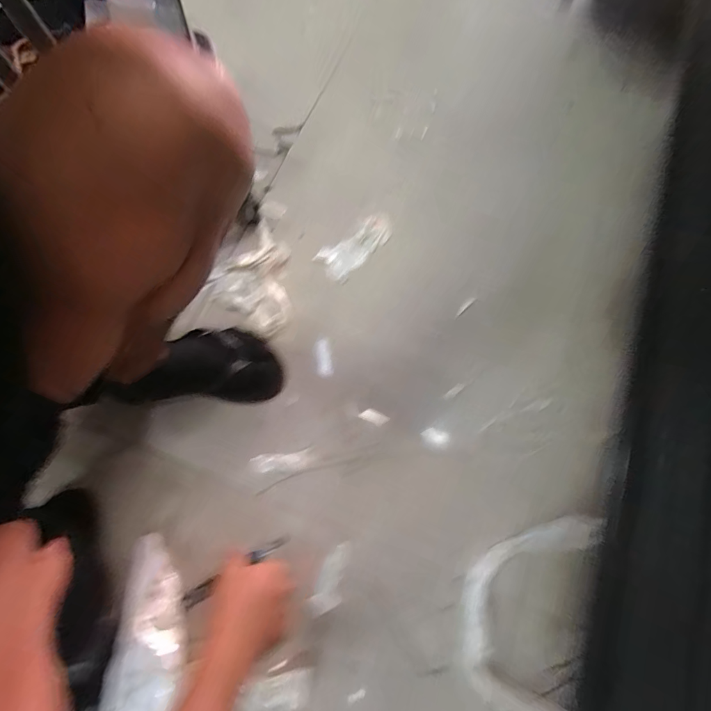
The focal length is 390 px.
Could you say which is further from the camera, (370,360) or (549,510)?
(370,360)

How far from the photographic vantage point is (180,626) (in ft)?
1.62

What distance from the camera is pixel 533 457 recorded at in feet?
1.79

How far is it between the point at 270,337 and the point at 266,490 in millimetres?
242

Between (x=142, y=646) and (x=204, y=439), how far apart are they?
0.845ft

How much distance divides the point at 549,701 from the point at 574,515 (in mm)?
211

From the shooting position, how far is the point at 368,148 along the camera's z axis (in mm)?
802

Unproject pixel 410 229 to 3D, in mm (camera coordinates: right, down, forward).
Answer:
(99, -229, 703)

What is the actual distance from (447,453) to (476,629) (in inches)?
8.50

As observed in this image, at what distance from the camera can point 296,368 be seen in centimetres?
62.8

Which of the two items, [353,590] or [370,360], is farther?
[370,360]

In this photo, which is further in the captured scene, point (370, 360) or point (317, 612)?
point (370, 360)

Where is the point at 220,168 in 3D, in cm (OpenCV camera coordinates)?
(-9.4, -13.1, 27.1)

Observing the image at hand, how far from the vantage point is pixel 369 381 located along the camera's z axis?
620 millimetres

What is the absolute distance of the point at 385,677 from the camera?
476mm

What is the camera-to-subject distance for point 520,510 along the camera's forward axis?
1.731 feet

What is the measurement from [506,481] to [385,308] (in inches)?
13.01

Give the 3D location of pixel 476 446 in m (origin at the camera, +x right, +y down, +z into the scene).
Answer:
(0.176, 0.133, 0.564)

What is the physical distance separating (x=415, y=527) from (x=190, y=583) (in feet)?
1.02

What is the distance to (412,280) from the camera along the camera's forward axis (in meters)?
0.68

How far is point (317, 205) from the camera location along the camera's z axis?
0.76 metres
